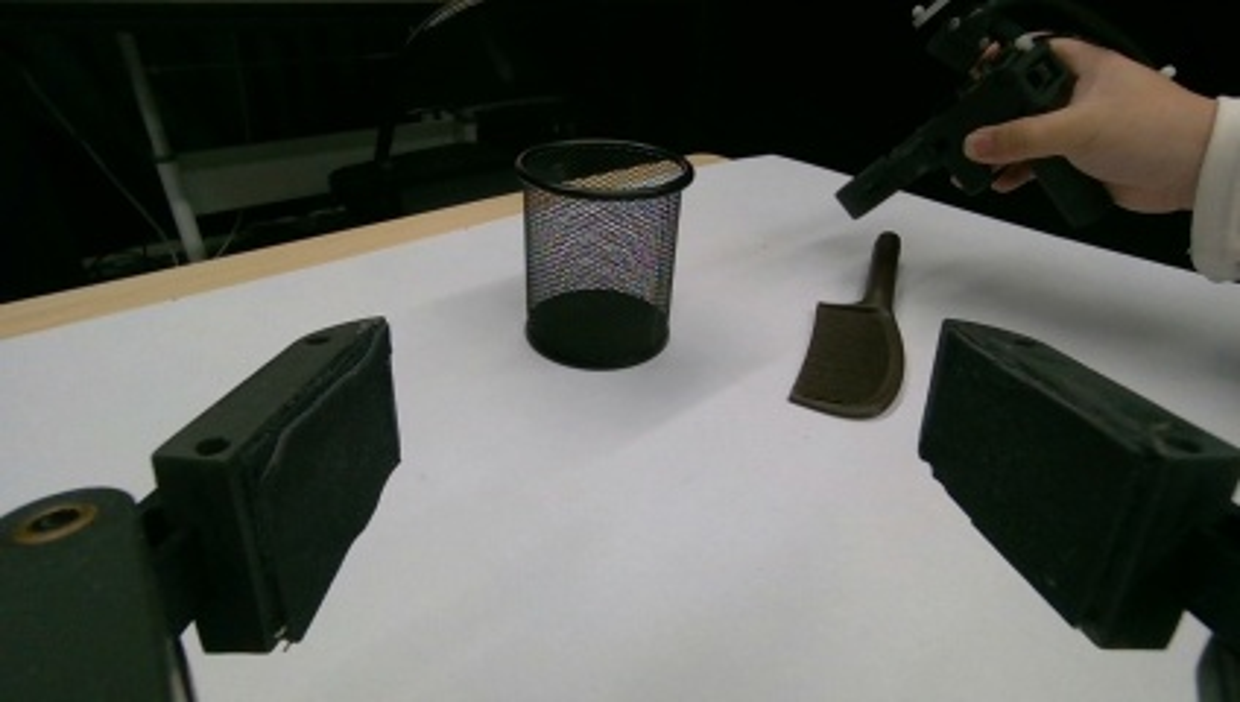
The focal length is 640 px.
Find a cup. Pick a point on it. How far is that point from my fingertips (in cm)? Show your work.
Where the fingertips would meet: at (676, 362), depth ≈ 11.2 cm
Cup: at (612, 299), depth ≈ 32.0 cm
Ahead = object depth - fingertip depth = 32.0 - 11.2 = 20.8 cm
Right of the fingertips ≈ -1.3 cm
Down from the fingertips ≈ -2.8 cm
Straight-line distance = √(ahead² + right² + down²) = √(20.8² + (-1.3)² + (-2.8)²) = 21.0 cm
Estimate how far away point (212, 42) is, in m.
1.606
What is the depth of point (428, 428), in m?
0.293
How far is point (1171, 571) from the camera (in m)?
0.070
